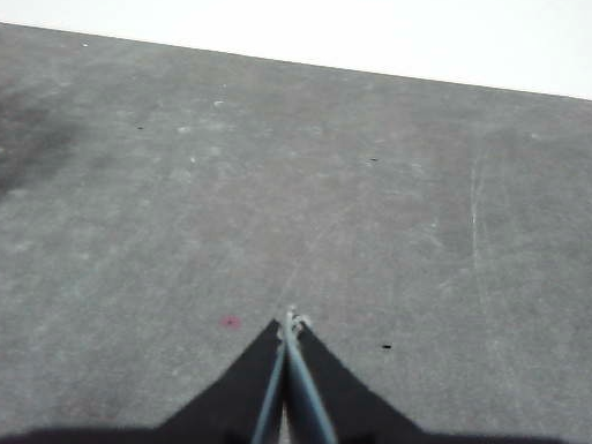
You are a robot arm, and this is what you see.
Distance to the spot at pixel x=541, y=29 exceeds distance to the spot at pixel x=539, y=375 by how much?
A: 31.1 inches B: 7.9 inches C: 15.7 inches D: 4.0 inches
C
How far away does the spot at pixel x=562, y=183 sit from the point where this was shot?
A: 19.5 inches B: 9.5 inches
A
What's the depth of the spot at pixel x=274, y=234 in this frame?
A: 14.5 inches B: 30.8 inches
A
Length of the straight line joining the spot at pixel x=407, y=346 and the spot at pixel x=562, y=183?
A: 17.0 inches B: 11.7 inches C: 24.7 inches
B
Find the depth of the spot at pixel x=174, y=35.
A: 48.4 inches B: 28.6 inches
B
